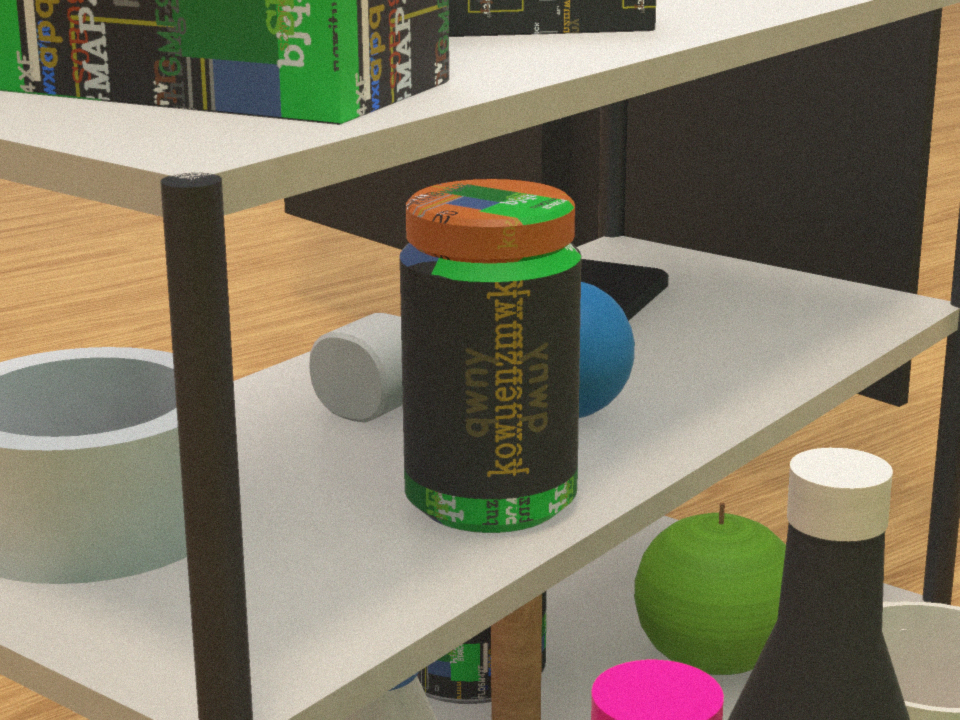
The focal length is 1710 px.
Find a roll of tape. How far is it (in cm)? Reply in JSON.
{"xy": [92, 479], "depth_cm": 55.4}
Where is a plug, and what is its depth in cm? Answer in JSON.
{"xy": [359, 368], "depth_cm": 68.5}
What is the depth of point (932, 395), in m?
1.197
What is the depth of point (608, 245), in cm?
93.5
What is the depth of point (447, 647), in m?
0.542
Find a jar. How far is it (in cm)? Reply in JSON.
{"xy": [490, 353], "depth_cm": 57.0}
